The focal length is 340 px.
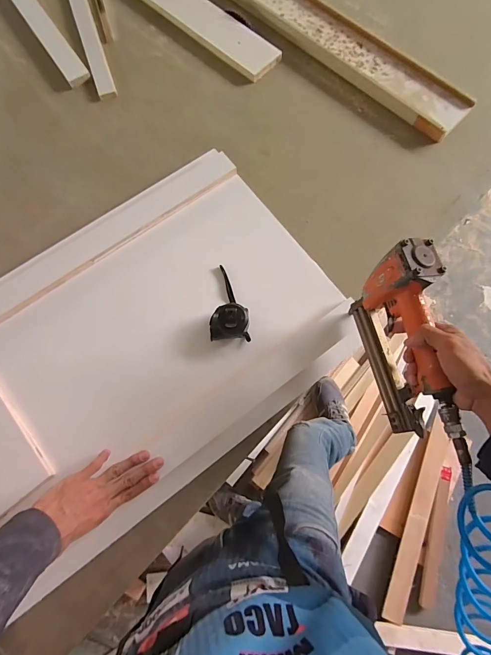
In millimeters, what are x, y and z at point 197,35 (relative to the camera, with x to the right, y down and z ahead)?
(-108, -660, 769)

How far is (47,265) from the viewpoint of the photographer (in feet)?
2.015

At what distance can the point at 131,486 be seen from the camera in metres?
0.503

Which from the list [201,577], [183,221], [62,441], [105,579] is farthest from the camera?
[183,221]

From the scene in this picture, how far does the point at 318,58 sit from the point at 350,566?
1.458 meters

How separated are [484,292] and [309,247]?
1.171 m

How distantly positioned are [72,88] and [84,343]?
22.46 inches

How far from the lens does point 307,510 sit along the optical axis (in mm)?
549

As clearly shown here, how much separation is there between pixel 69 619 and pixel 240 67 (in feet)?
3.470

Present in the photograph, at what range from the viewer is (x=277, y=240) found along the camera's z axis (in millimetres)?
637

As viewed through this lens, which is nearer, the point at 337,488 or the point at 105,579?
the point at 105,579

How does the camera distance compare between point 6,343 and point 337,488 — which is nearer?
point 6,343

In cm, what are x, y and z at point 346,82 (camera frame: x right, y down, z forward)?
(22.4, -53.9, 74.0)

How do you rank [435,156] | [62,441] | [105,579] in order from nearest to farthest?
1. [105,579]
2. [62,441]
3. [435,156]

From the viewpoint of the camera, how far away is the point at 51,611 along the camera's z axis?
499 mm

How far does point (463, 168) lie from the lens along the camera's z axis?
0.710 metres

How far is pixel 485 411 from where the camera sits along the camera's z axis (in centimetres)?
37.9

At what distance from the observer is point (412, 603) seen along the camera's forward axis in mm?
1105

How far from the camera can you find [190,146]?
72.7 centimetres

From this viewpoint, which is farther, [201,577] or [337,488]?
[337,488]

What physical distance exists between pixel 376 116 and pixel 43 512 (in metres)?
0.930

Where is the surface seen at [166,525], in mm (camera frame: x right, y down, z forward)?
(-126, 316, 540)

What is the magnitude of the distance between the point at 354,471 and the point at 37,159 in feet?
4.210
